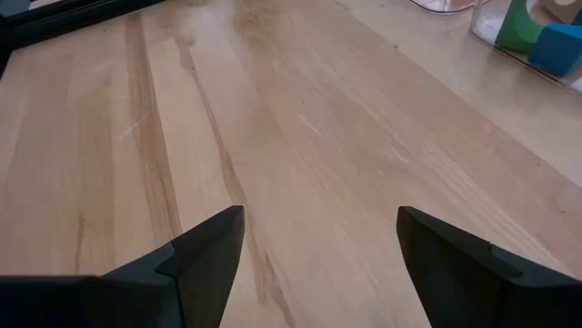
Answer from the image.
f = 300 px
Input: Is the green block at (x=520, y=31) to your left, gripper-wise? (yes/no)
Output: No.
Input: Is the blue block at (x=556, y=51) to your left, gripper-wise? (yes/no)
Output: No.
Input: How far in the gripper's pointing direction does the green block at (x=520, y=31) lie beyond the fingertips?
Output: About 17 cm.
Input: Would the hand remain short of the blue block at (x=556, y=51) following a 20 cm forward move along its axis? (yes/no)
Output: No.
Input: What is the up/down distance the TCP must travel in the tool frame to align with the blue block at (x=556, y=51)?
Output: Offset is 6 cm up.
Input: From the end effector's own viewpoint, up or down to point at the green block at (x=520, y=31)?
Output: Up.
